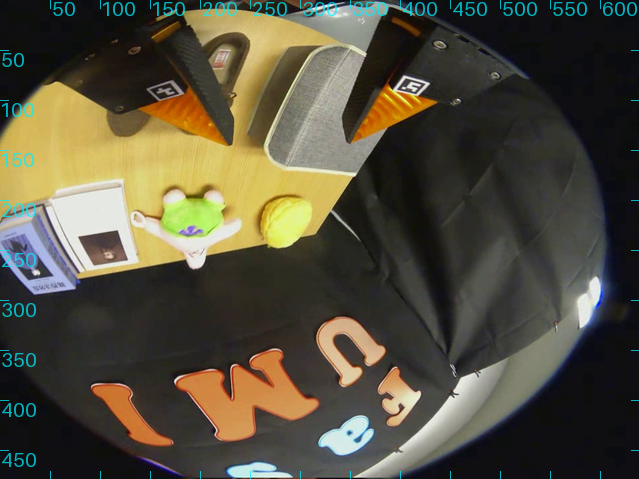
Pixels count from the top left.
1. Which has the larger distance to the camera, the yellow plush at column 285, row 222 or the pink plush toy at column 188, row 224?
The yellow plush.
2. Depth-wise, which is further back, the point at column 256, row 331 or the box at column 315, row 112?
The point at column 256, row 331.
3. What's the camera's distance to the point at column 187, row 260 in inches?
About 21.3 in.
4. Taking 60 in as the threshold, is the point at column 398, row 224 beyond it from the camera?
No.
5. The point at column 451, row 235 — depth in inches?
About 35.5 in.
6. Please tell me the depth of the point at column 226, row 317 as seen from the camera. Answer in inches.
About 24.5 in.
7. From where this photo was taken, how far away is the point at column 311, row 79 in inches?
About 8.8 in.
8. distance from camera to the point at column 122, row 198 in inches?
About 11.4 in.
